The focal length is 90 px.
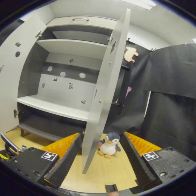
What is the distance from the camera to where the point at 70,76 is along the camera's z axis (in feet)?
1.984

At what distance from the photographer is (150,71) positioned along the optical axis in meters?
0.923

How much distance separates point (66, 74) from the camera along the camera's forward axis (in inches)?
23.68

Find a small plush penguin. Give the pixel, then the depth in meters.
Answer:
(108,145), 0.502 meters

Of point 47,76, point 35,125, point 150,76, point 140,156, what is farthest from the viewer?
point 150,76

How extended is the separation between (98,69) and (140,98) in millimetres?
667

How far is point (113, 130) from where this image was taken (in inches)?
40.18

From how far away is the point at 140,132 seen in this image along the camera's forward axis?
2.972 ft

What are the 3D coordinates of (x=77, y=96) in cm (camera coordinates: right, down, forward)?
(-14.8, -0.8, 62.7)

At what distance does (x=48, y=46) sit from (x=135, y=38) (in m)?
1.218

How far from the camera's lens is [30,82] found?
464 millimetres

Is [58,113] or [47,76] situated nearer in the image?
[58,113]

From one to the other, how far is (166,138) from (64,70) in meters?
1.126

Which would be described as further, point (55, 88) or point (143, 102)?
point (143, 102)

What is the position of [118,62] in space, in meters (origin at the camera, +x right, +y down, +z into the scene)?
(0.038, -0.077, 0.150)

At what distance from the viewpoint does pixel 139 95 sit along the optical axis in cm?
96.0

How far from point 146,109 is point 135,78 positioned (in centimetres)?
46.5

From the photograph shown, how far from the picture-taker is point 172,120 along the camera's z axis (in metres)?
0.537
